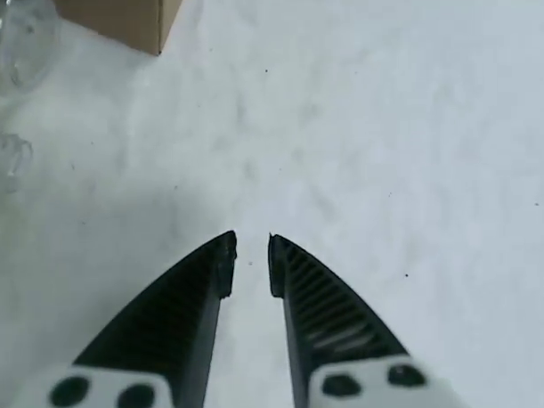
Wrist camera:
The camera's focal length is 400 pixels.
(1) depth from camera for the spot at pixel (x=87, y=69)
(Unit: centimeters)
Solution: about 17.1cm
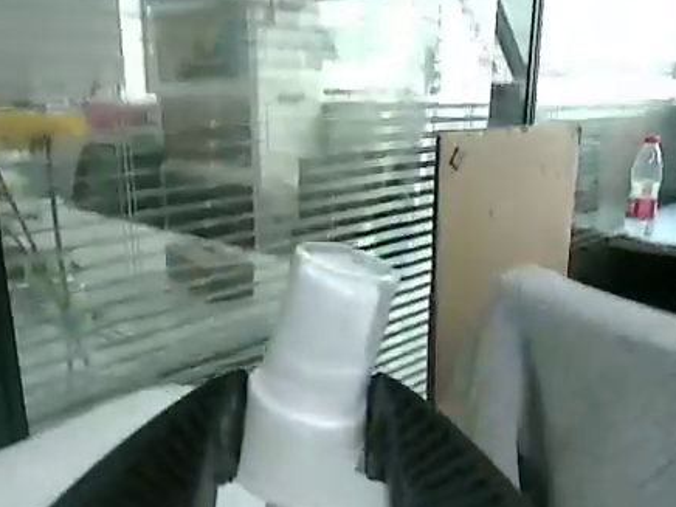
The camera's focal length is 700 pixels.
(2) depth from camera for the spot at pixel (x=648, y=186)
(Unit: centimeters)
Solution: about 150.7cm
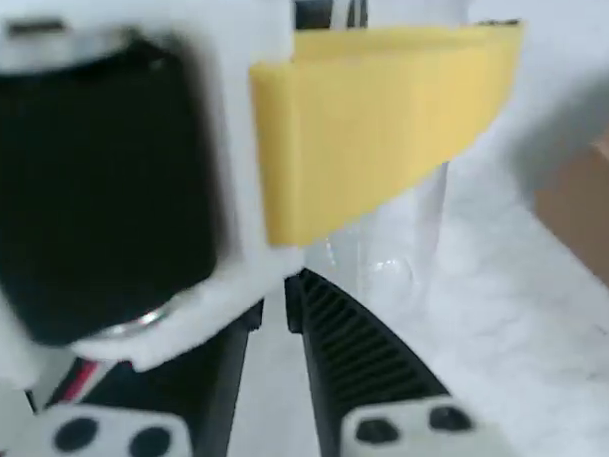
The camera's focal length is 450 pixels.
(3) depth from camera for the spot at pixel (x=530, y=233)
(Unit: centimeters)
Solution: about 21.5cm
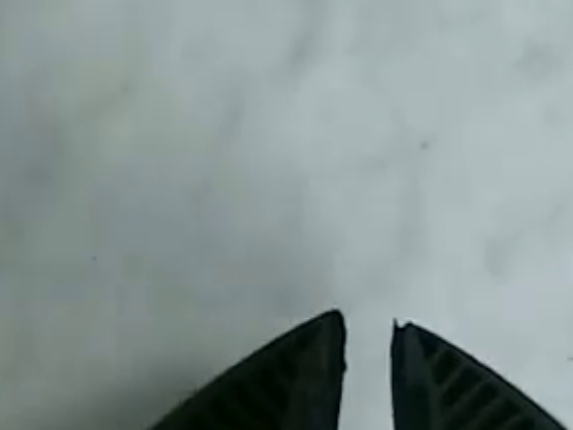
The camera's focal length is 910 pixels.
(4) depth from camera for the spot at pixel (x=296, y=402)
(Unit: centimeters)
Solution: about 11.6cm
